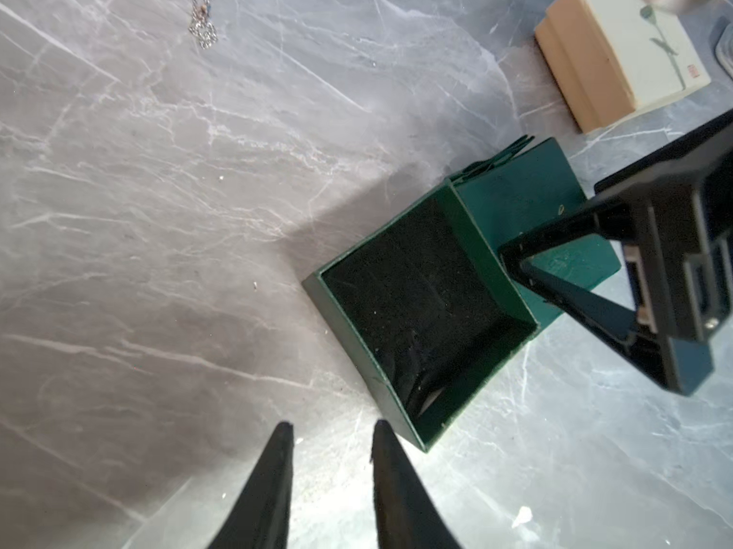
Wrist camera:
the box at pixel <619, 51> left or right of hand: right
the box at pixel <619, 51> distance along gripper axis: 173mm
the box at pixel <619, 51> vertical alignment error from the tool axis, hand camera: 103mm up
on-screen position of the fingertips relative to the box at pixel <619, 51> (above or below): below
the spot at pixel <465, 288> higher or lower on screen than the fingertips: higher
